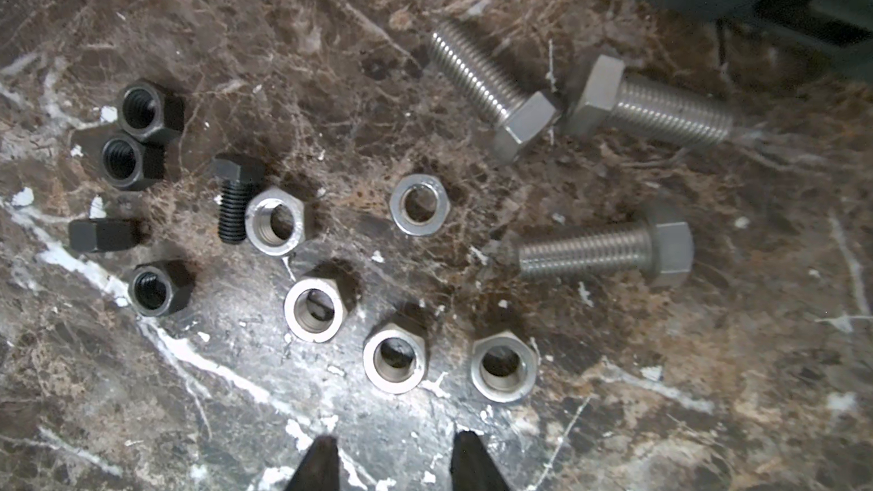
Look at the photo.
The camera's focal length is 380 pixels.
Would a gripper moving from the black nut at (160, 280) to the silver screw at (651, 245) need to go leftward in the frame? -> No
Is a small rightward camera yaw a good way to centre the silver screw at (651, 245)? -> Yes
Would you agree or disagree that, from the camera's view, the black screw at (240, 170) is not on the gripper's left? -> Disagree
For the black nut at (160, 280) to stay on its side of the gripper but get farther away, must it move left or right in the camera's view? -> Left
